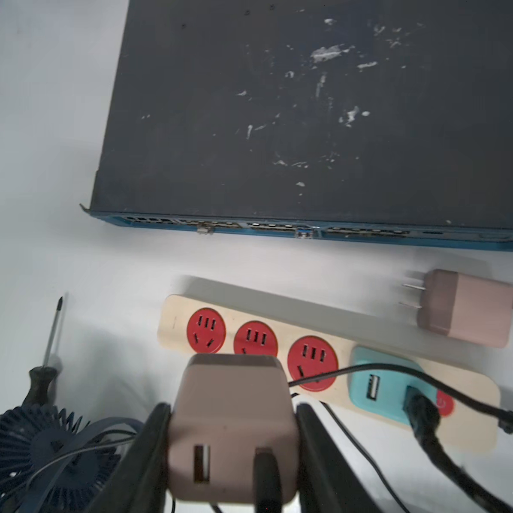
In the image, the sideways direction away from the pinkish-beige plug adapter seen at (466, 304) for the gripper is left.
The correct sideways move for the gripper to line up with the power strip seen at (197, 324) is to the left.
